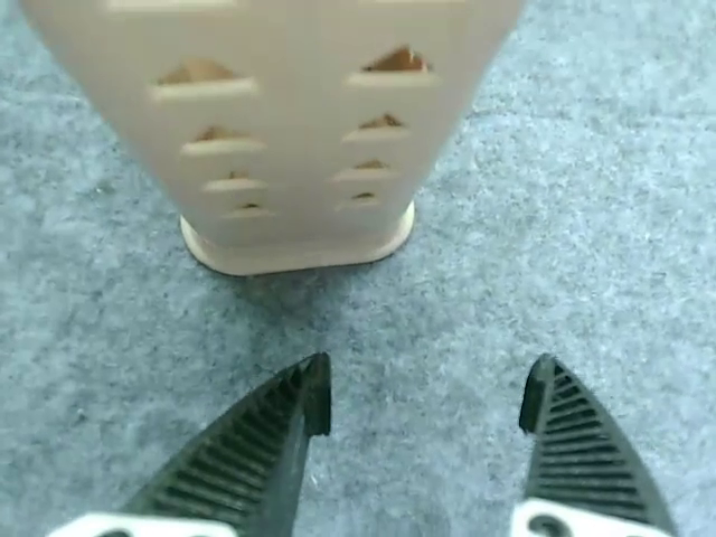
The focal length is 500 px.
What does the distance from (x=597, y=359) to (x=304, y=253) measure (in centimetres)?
10.0

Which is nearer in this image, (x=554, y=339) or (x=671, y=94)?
(x=554, y=339)

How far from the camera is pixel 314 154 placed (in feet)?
0.29

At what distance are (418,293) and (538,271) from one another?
0.04 metres

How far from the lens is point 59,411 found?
141mm

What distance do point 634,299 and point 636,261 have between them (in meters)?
0.01

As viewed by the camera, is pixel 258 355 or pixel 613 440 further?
pixel 258 355

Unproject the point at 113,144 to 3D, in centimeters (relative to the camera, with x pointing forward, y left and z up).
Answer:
(16.1, 8.1, 3.9)

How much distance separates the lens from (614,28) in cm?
19.6

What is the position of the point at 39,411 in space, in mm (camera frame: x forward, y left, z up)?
(141, 92, -39)

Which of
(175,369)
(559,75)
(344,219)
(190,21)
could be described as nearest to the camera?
(190,21)

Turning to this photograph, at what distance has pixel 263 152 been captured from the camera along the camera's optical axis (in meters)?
0.09

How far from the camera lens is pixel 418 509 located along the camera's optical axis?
0.480ft

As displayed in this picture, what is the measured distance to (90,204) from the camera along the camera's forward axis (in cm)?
15.5

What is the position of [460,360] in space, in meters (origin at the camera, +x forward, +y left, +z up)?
(0.158, -0.028, -0.029)

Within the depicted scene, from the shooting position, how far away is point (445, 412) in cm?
15.4

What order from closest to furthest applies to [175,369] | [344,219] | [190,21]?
[190,21]
[344,219]
[175,369]

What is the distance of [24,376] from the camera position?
0.14 meters

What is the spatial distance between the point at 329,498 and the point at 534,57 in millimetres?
167

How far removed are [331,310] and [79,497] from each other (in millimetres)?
85

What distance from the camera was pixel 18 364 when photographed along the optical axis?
143 millimetres

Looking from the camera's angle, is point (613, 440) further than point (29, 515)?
No

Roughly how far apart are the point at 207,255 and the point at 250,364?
35 mm
